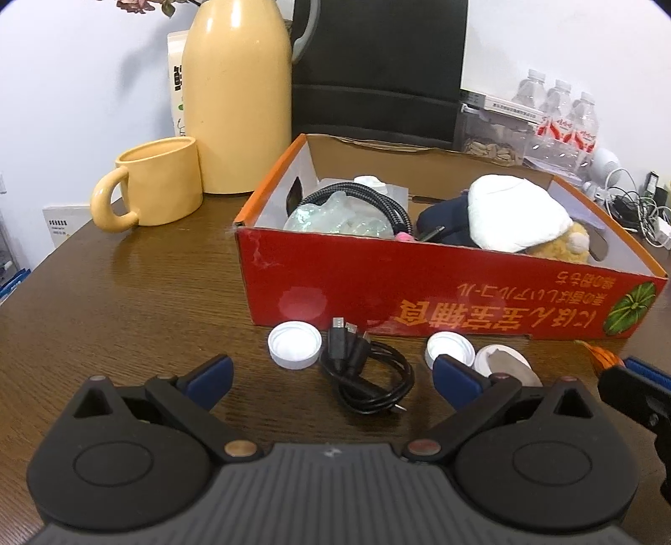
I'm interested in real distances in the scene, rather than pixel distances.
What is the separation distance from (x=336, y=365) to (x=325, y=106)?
1.290 feet

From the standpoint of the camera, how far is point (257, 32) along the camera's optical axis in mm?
253

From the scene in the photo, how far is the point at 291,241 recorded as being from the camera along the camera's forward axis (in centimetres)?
14.6

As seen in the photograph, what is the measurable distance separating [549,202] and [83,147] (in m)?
0.985

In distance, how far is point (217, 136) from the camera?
30.6 cm

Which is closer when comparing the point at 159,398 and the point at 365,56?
the point at 159,398

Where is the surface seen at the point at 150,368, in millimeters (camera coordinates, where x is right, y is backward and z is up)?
(-108, -158, -52)

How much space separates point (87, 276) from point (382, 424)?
0.272m

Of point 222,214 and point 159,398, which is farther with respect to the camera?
point 222,214

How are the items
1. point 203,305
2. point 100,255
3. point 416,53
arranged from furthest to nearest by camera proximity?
point 416,53
point 100,255
point 203,305

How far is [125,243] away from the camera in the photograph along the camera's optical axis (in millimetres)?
265

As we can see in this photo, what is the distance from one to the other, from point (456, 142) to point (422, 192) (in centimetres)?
15.4

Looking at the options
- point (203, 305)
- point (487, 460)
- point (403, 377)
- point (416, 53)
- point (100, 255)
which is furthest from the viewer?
point (416, 53)

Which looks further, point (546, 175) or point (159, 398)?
point (546, 175)

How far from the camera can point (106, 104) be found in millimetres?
520

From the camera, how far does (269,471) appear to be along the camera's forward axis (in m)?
0.052

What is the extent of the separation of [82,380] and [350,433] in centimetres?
16.5

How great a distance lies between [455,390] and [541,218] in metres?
0.166

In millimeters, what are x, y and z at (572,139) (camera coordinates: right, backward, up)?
(440, -406, 258)

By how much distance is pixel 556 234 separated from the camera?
191mm

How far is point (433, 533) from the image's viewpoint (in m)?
0.035

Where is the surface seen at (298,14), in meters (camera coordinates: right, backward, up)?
(-0.050, -0.330, 0.385)

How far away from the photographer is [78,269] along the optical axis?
230 mm
